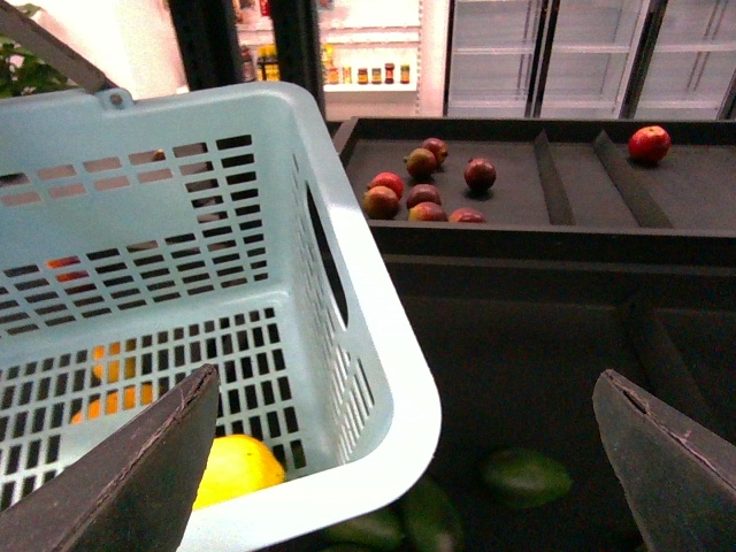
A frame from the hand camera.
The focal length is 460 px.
<question>is point (x=254, y=464) further away than 50 cm from cam</question>
<answer>No.</answer>
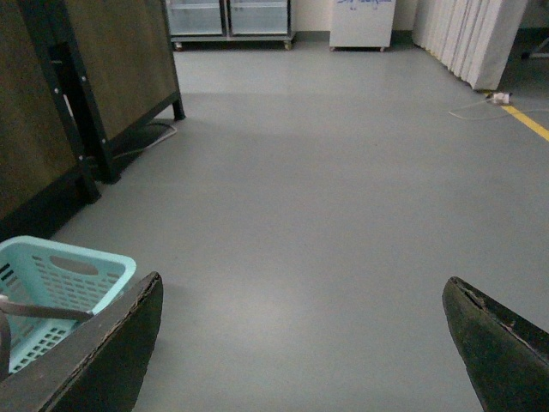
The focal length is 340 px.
<question>is point (x=510, y=379) further away than 10 cm from cam</question>
<answer>No.</answer>
